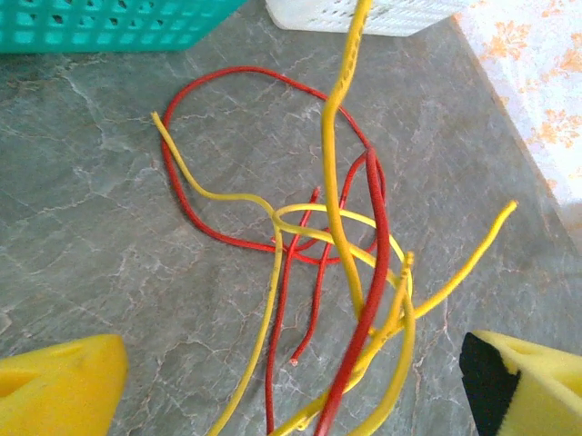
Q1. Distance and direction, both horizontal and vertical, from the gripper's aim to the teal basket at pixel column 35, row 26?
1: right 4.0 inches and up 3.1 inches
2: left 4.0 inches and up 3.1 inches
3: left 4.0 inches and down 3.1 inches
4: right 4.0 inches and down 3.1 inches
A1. 2: left 4.0 inches and up 3.1 inches

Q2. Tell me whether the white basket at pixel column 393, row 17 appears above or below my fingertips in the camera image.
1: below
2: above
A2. 2: above

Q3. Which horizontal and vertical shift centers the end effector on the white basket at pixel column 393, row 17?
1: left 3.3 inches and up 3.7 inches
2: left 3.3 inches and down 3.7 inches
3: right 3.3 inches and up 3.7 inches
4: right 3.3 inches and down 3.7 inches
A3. 3: right 3.3 inches and up 3.7 inches

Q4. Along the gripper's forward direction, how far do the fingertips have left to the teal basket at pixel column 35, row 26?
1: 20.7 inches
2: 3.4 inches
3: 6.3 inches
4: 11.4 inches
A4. 2: 3.4 inches

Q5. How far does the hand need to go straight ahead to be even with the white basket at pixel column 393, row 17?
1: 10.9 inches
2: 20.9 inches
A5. 1: 10.9 inches

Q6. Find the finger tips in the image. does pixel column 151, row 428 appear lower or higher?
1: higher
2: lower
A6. 2: lower

